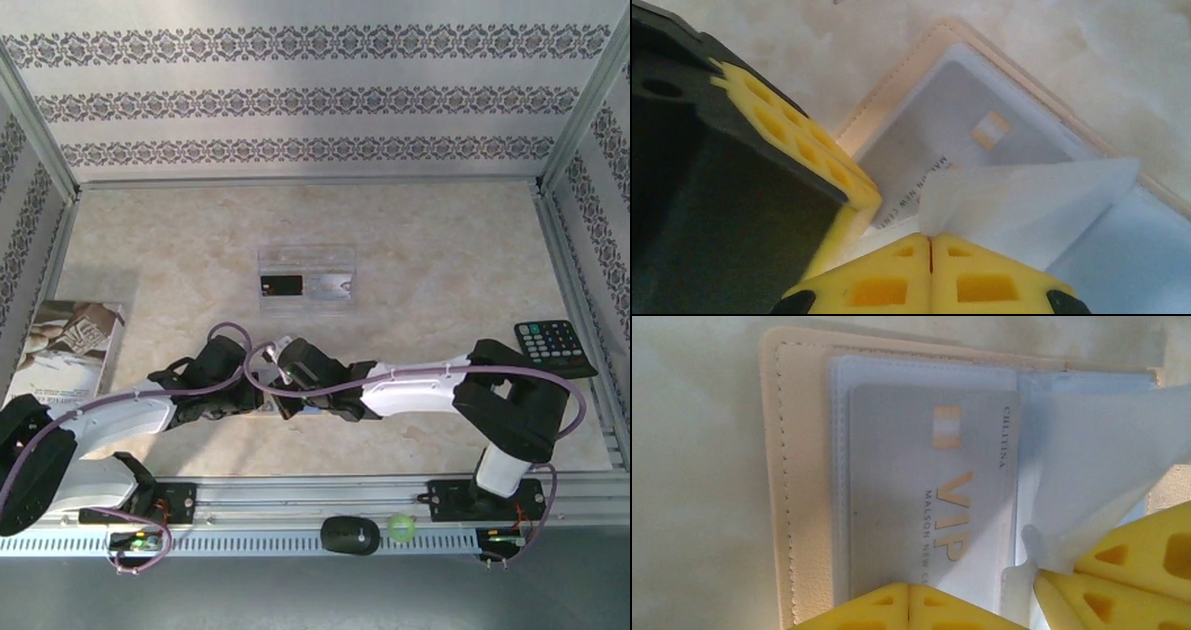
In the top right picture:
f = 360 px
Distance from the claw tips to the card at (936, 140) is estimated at 0.048 m.
